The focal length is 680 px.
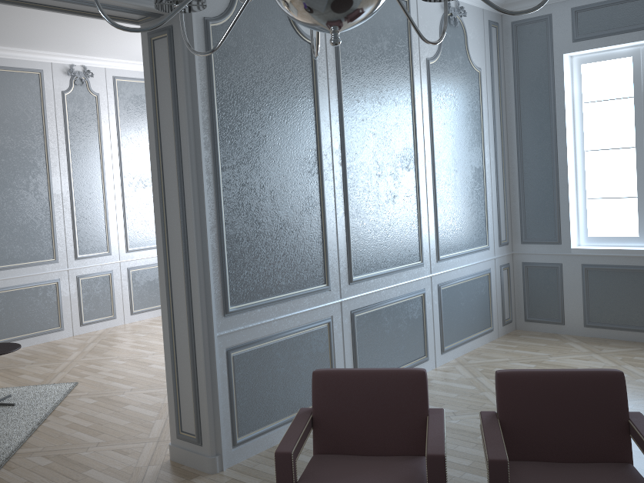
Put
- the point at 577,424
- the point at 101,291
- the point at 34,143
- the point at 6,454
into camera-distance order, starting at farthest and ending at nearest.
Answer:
1. the point at 101,291
2. the point at 34,143
3. the point at 6,454
4. the point at 577,424

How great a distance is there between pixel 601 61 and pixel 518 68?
625 mm

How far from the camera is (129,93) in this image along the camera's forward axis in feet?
23.4

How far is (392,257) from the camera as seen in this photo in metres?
4.44

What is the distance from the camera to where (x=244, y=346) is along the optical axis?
3.43 m

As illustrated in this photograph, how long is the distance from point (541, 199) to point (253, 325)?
3140 mm

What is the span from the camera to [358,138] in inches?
163

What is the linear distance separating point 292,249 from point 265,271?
24 cm

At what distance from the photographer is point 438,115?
16.0 ft

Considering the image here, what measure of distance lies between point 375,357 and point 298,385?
2.36 ft

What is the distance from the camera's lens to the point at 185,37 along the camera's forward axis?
5.06 ft

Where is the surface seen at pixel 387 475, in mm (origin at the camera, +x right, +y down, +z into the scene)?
(223, 802, 2372)

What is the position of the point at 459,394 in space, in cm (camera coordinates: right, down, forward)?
(85, 94, 428)

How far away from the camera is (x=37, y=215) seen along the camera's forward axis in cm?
636

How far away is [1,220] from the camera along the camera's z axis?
6108 millimetres

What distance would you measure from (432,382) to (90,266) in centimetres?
385

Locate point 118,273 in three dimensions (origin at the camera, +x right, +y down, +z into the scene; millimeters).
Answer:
(-2110, 331, 7059)

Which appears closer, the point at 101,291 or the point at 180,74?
the point at 180,74

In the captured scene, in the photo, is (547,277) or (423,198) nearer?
(423,198)

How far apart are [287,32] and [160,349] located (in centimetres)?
329

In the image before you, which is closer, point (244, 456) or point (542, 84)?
point (244, 456)

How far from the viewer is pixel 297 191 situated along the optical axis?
373cm

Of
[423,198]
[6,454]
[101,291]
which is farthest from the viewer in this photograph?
[101,291]
